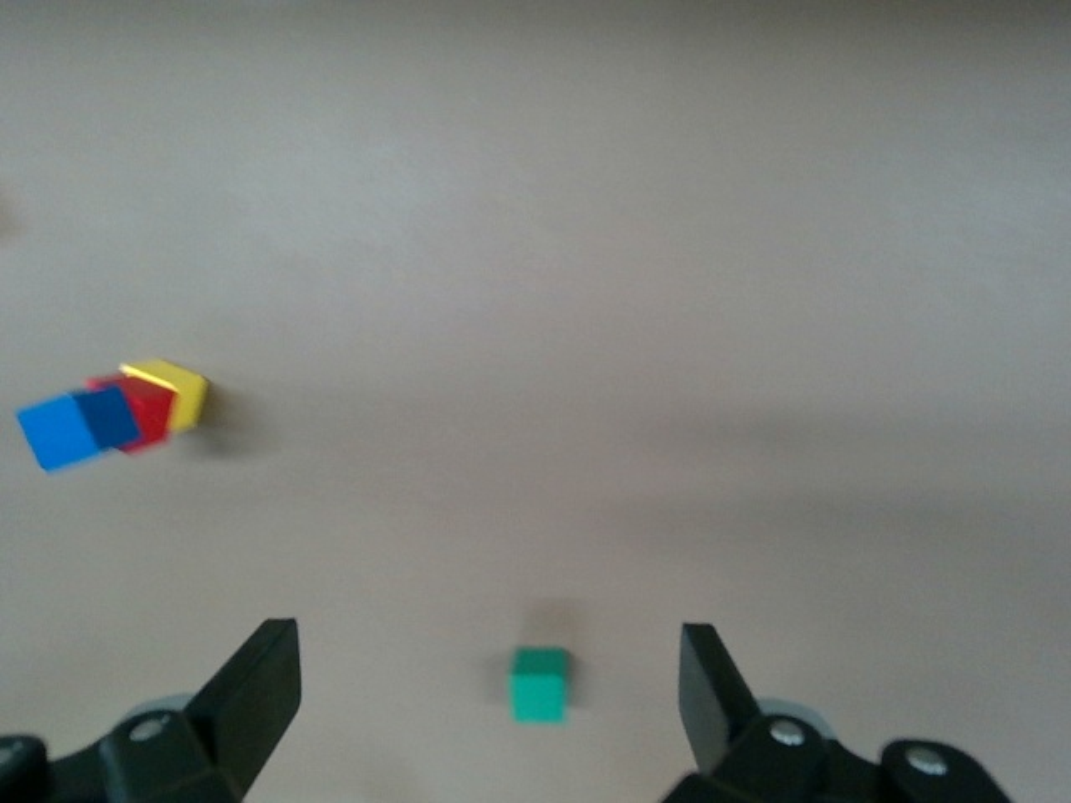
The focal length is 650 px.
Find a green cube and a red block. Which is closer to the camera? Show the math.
Green cube: pixel (541, 668), depth ≈ 60.2 cm
Red block: pixel (151, 402), depth ≈ 53.6 cm
Compare the depths: 53.6 < 60.2
Answer: red block
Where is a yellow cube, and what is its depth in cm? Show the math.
Pixel: (191, 385)
Opposite edges: (151, 360), (199, 418)
Size in pixels = √((199 - 151)² + (418 - 360)²) = 75 px
Actual size ≈ 7.0 cm
Depth = focal length · actual size / size in pixels = 650 · 7.0 / 75 = 60.7 cm
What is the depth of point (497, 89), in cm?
54.5
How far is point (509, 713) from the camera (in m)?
0.655
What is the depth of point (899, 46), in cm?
51.4
